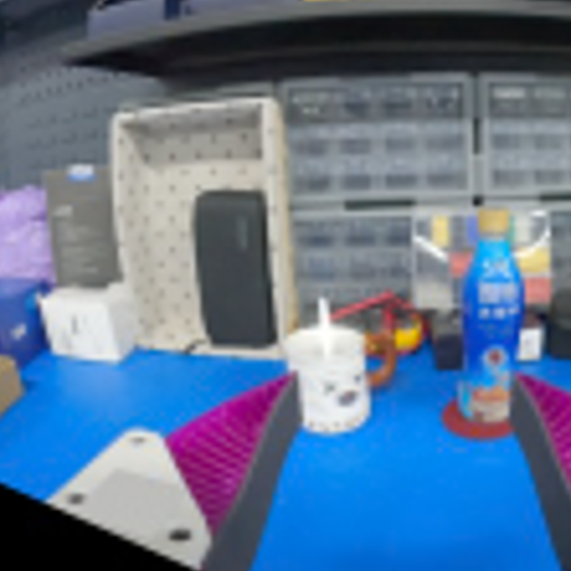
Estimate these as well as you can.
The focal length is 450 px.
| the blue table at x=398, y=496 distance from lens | 28 centimetres |
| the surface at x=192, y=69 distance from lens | 65 centimetres |
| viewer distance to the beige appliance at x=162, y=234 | 58 centimetres |
